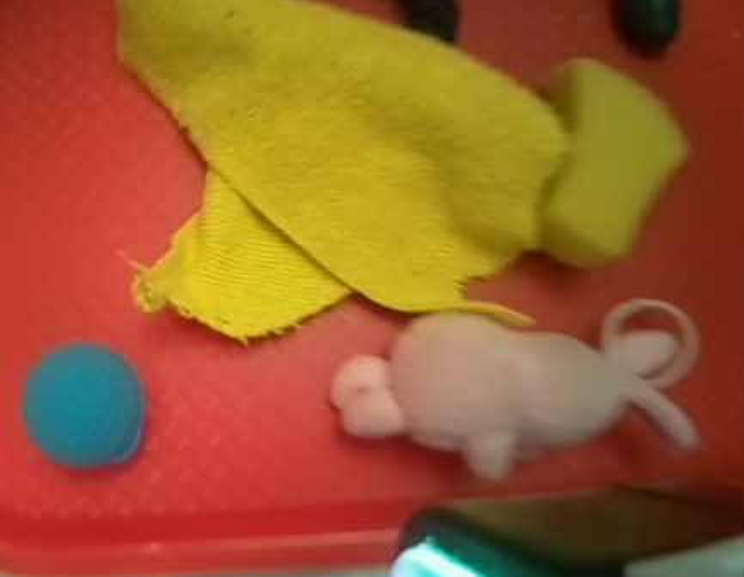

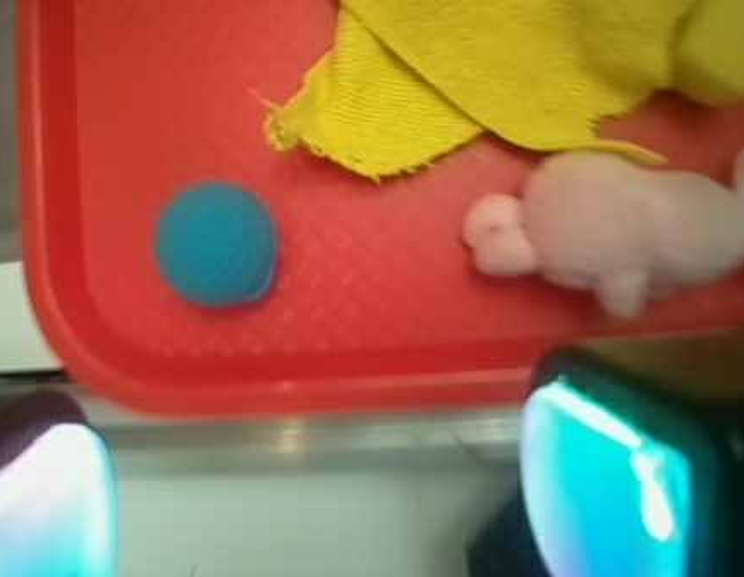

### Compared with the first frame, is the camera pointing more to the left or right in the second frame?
Left

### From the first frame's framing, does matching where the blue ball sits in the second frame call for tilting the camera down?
Yes

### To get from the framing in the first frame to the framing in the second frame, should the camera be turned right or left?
Left

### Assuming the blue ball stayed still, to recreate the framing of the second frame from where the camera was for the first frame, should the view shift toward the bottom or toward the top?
Toward the bottom

